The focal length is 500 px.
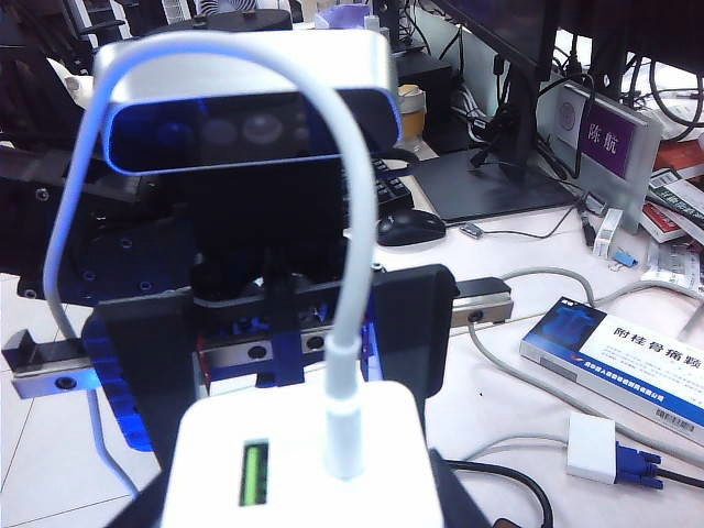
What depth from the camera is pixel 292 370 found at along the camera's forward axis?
176 millimetres

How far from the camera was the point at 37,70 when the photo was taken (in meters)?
1.391

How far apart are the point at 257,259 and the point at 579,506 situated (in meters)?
0.391

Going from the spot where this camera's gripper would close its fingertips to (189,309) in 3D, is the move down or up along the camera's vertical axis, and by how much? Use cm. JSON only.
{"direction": "up", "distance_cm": 2.3}

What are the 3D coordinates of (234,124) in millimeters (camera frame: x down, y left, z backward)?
(-33, 30, -120)

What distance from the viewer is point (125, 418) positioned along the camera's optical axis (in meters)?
0.161

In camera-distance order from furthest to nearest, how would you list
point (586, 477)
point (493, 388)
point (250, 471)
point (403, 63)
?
point (403, 63)
point (493, 388)
point (586, 477)
point (250, 471)

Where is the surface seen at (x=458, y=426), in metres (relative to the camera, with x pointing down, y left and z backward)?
(0.163, -0.099, -0.498)

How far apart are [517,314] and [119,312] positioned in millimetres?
550

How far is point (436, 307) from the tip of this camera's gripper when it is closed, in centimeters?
7.7

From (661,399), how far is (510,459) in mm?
155

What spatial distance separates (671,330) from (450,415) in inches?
11.17

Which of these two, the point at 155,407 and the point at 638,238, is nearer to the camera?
the point at 155,407

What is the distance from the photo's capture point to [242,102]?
115 mm

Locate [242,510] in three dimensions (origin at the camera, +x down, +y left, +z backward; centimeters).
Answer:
(4.0, 1.9, -8.1)

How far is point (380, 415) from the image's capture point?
96 millimetres

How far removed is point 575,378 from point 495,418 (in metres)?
0.099

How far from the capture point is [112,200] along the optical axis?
21.3cm

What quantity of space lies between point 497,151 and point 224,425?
0.878 m

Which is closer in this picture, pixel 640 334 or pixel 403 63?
pixel 640 334

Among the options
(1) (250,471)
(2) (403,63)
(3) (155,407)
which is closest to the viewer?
(1) (250,471)

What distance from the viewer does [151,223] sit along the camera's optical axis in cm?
21.7

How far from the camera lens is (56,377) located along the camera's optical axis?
6.39 inches

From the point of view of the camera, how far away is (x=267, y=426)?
9.4 centimetres

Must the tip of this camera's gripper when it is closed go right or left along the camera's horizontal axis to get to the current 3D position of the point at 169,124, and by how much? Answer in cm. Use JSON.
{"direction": "left", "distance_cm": 3.6}

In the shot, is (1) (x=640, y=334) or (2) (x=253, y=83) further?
(1) (x=640, y=334)

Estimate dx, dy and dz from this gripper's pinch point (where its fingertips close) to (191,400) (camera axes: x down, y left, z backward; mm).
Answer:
(6, 43, -60)
